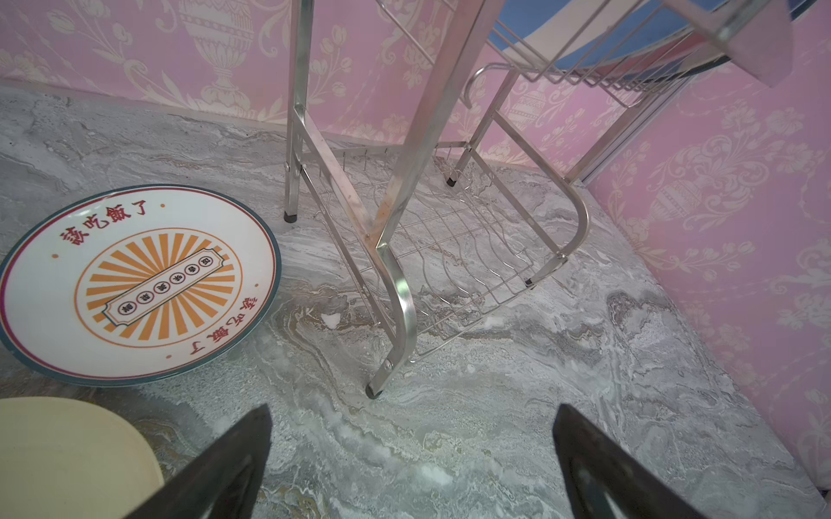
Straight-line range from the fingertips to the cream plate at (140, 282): 311 millimeters.
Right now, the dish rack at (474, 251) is 406 millimeters from the gripper tips.
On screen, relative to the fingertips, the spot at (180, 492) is lower.
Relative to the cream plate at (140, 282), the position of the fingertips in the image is lower.
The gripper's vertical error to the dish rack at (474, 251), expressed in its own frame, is 125 millimeters down.
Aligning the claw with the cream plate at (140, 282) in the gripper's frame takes 255 millimeters left and 56 millimeters down.
